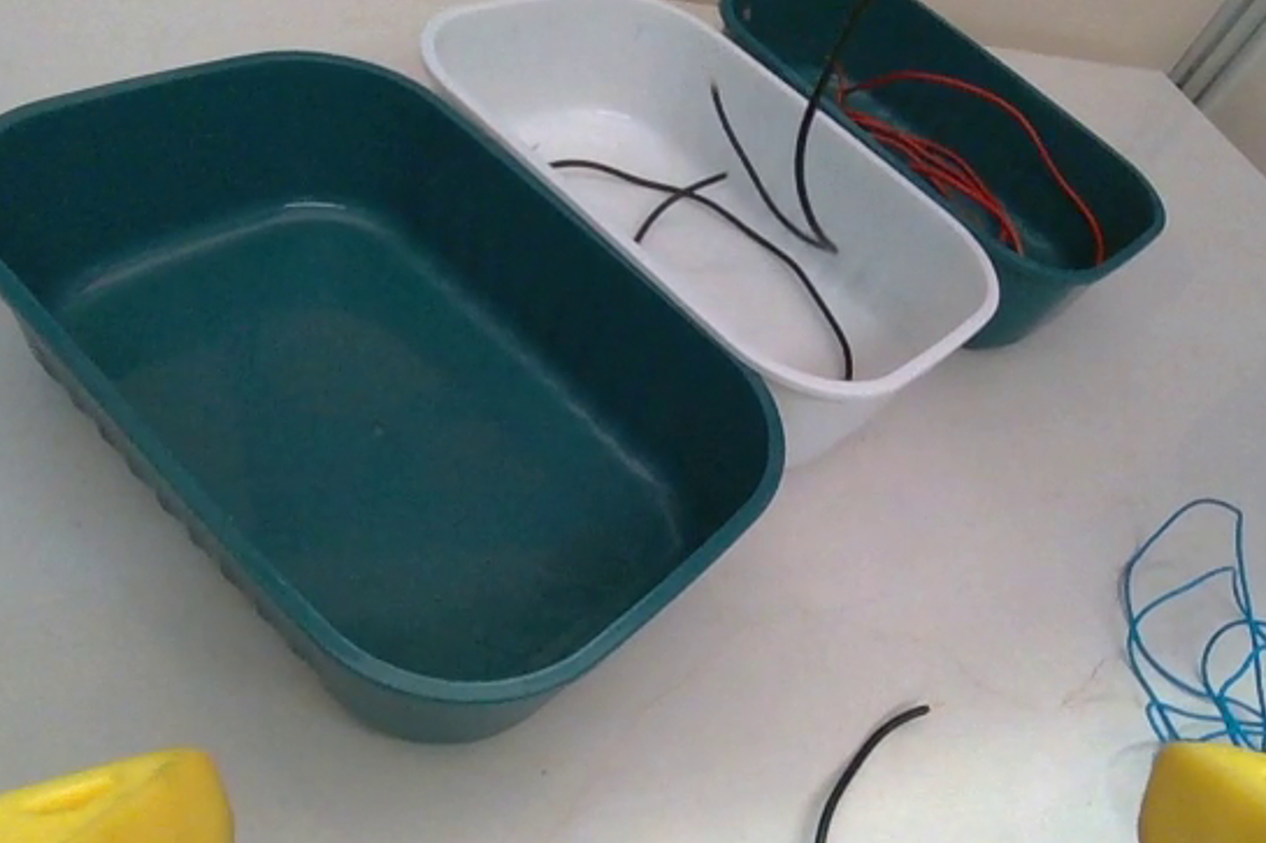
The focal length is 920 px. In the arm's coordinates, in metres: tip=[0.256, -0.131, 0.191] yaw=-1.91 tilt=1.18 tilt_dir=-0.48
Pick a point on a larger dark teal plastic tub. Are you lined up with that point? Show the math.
Larger dark teal plastic tub: pixel (344, 363)
Spot straight below the gripper: below the image
Gap right in the image: about -0.072 m
Gap up in the image: about 0.206 m
Image right, in the arm's axes = (cos(yaw), sin(yaw)) = (cos(-1.91), sin(-1.91)) = (-0.333, -0.943)
Image up, in the arm's axes = (-sin(yaw), cos(yaw)) = (0.943, -0.333)
Move = gap right * image right + gap up * image up = -0.072 * (-0.333, -0.943) + 0.206 * (0.943, -0.333) = (0.218, -0.001) m
New position = tip + move = (0.256, -0.131) + (0.218, -0.001) = (0.474, -0.132) m
Length of the move = sqrt(0.218^2 + (-0.001)^2) = 0.218 m
Lined up (within 0.02 m)? 0.218 >= 0.02, so no
